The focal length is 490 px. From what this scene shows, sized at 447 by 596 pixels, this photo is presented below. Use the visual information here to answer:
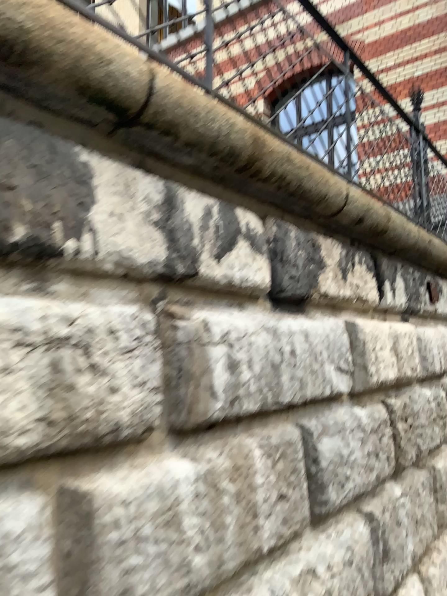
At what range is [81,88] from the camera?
3.95ft

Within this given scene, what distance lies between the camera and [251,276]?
180 cm

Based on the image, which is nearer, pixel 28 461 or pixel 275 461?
pixel 28 461

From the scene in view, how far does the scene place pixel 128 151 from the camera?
4.90ft

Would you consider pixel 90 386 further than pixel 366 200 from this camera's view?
No

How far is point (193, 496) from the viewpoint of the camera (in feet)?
4.47

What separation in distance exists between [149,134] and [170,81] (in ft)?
0.53

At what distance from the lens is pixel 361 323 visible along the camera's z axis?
2.53 m

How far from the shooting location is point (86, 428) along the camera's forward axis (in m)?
1.12

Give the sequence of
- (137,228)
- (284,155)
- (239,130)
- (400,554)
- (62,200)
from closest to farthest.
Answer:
(62,200), (137,228), (239,130), (284,155), (400,554)

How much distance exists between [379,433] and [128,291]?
164 centimetres

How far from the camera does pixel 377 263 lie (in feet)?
9.94

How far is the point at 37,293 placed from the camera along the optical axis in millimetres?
1151

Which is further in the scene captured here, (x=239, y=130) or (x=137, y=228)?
(x=239, y=130)

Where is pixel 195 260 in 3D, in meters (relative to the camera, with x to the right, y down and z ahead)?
(-0.09, -0.12, 1.56)

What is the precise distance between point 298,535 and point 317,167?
145 centimetres

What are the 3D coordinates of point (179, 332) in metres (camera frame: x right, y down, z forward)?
(-0.13, 0.10, 1.42)

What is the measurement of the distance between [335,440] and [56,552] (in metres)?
1.33

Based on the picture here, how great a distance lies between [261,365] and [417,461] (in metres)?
1.68

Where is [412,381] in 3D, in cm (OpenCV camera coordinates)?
(112, 50, 295)

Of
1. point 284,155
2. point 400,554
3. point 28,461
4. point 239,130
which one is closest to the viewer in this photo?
point 28,461

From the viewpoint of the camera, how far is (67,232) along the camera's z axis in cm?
119

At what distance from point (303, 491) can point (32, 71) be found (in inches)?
62.5
